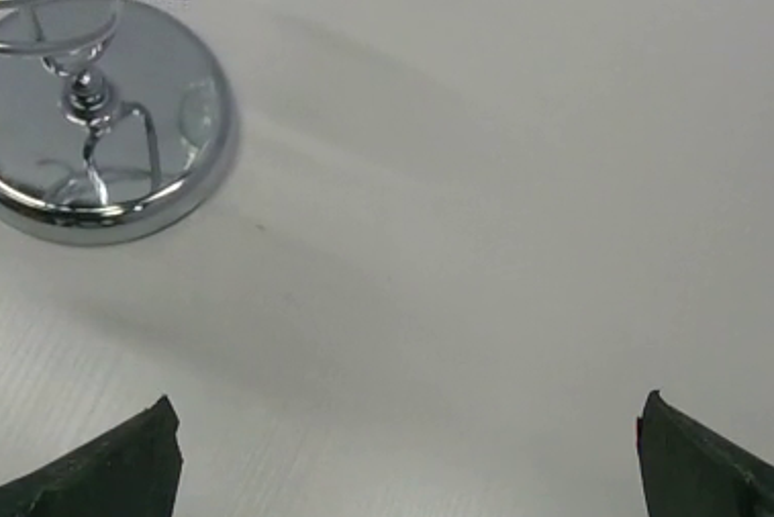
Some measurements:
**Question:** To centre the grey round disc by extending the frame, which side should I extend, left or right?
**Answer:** left

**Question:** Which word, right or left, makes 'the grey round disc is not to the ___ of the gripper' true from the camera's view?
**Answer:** right

